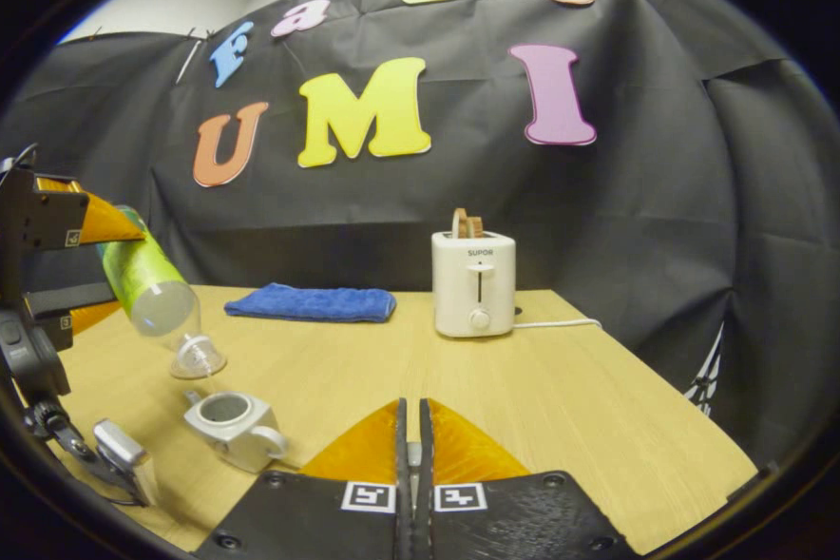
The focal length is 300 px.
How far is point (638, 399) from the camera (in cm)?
22.6
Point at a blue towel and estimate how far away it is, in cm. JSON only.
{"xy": [344, 305], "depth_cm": 57.2}
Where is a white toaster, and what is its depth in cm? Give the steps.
Position in the image: (471, 260)
Endpoints: (432, 284), (514, 284)
Size in the image = 514 - 432 = 82 px
Physical size ≈ 12.2 cm
Depth = focal length * physical size / size in the image = 300 * 12.2 / 82 = 44.6 cm
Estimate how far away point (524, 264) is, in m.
0.653
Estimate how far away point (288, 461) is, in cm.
18.4
